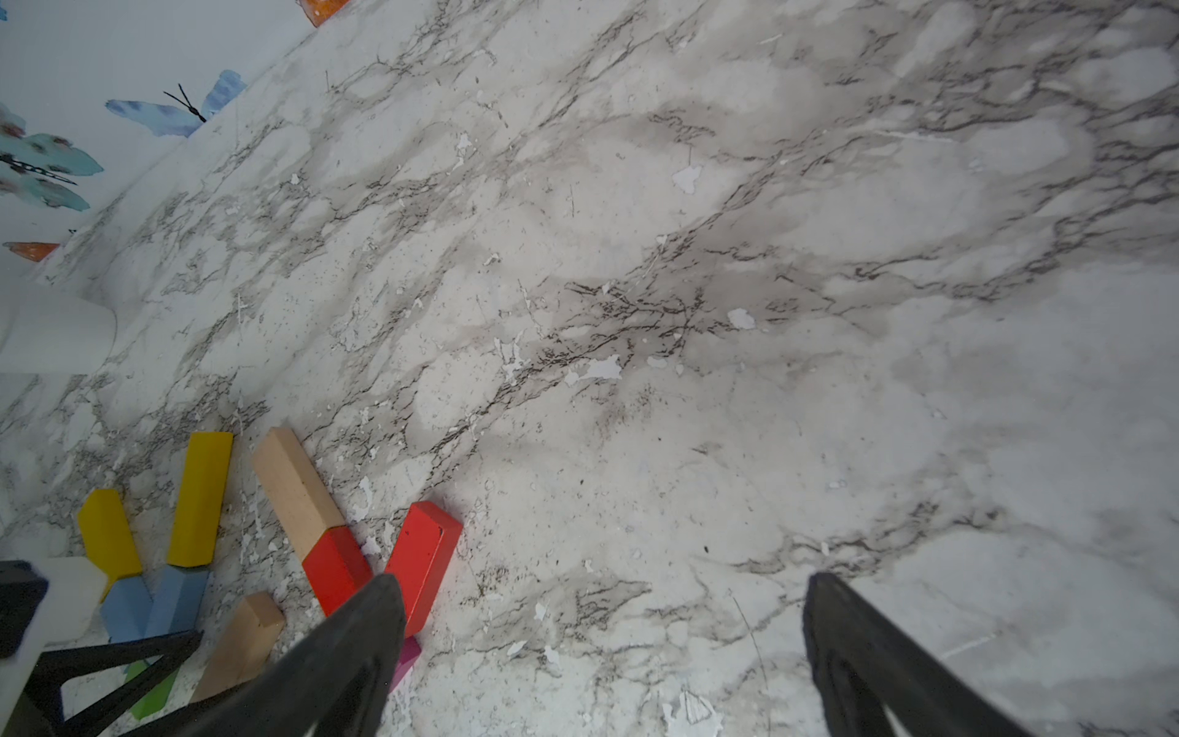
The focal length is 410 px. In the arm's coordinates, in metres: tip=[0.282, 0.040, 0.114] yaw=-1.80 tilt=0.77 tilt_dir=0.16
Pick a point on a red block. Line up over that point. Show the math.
Red block: pixel (427, 538)
Spot straight below the gripper: (675, 534)
Offset right in the picture ≈ -0.133 m
Offset up in the picture ≈ -0.007 m
Picture right, in the arm's axes = (cos(yaw), sin(yaw)) = (cos(-1.80), sin(-1.80)) = (-0.227, -0.974)
Picture up, in the arm's axes = (-sin(yaw), cos(yaw)) = (0.974, -0.227)
Move = offset right × picture right + offset up × picture up = -0.133 × (-0.227, -0.974) + (-0.007) × (0.974, -0.227) = (0.023, 0.131) m
Goal = tip + move = (0.282, 0.040) + (0.023, 0.131) = (0.305, 0.171) m
Distance to move = √(0.023² + 0.131²) = 0.133 m
Lined up before moving (within 0.02 m)? 0.133 ≥ 0.02, so no
